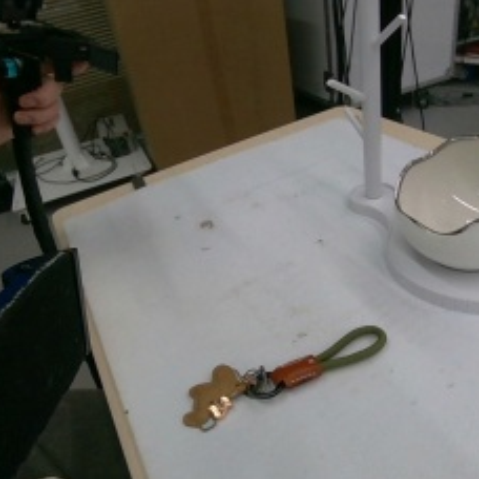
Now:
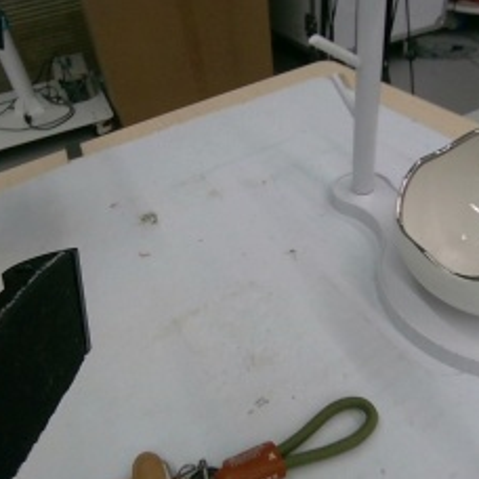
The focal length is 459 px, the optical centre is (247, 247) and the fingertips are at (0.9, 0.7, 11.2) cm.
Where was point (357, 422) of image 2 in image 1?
[371, 341]
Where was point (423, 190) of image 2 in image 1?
[415, 185]
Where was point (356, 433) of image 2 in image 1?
[371, 347]
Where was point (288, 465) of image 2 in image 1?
[323, 368]
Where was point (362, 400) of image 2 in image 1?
[375, 328]
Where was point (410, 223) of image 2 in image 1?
[406, 207]
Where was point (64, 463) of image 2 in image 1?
[161, 376]
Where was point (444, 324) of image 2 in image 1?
[436, 278]
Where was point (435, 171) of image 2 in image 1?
[423, 171]
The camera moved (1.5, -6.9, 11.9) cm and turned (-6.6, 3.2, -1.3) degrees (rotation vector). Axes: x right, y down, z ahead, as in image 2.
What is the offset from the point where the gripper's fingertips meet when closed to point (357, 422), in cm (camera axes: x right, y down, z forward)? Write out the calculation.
Same point in image 1: (371, 341)
Lens distortion: small
With the camera's turn undone = (371, 341) rotated by (6.6, -3.2, 1.3) degrees = (341, 288)
Parallax in y = 288 − 422 = -134 px
Pixels from centre = 288 − 247 = 41 px
Depth = (focal length × move down − pixels from centre × move ahead) ÷ parallax = (459 × (-6.9) − 41 × 11.9) ÷ (-134) = (-3167.1 − 487.9) ÷ (-134) = -3655 ÷ (-134) = 27.3 cm
Right of the camera = (x − centre x) × depth ÷ focal length = (357 − 247) × 27.3 ÷ 459 = 6.5 cm
Down from the camera = (y − centre y) × depth ÷ focal length = (422 − 247) × 27.3 ÷ 459 = 10.4 cm
From the fingertips = (right, down, depth) − fingertips = (6.5, 10.4, 27.3) − (0.9, 0.7, 11.2) = (5.6, 9.7, 16.1) cm
If I closed now, would that point be between the fingertips? no
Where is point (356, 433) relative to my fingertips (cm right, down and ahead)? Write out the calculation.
Same point in image 1: (371, 347)
Lens distortion: small
With the camera's turn undone = (371, 347) rotated by (6.6, -3.2, 1.3) degrees = (340, 294)
Parallax in y = 294 − 433 = -139 px
Pixels from centre = 294 − 247 = 47 px
Depth = (focal length × move down − pixels from centre × move ahead) ÷ parallax = (459 × (-6.9) − 47 × 11.9) ÷ (-139) = (-3167.1 − 559.3) ÷ (-139) = -3726.4 ÷ (-139) = 26.8 cm
Right of the camera = (x − centre x) × depth ÷ focal length = (356 − 247) × 26.8 ÷ 459 = 6.4 cm
Down from the camera = (y − centre y) × depth ÷ focal length = (433 − 247) × 26.8 ÷ 459 = 10.9 cm
From the fingertips = (right, down, depth) − fingertips = (6.4, 10.9, 26.8) − (0.9, 0.7, 11.2) = (5.5, 10.2, 15.6) cm
If I closed now, would that point be between the fingertips? no
